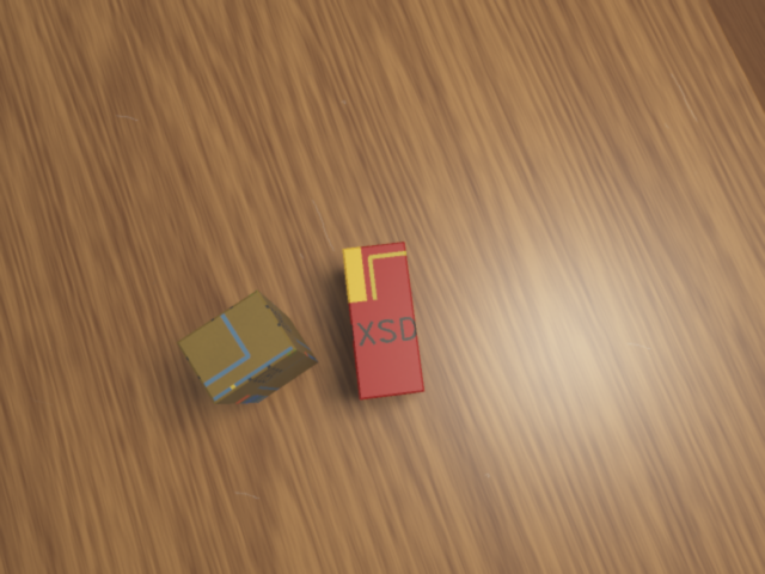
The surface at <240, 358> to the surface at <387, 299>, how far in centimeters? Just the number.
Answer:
7
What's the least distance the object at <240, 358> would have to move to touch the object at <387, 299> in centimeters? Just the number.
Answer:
2
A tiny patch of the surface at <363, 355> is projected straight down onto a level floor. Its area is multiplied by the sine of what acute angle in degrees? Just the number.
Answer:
90
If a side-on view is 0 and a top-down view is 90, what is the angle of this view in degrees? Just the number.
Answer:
80
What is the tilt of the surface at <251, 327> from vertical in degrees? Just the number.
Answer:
90
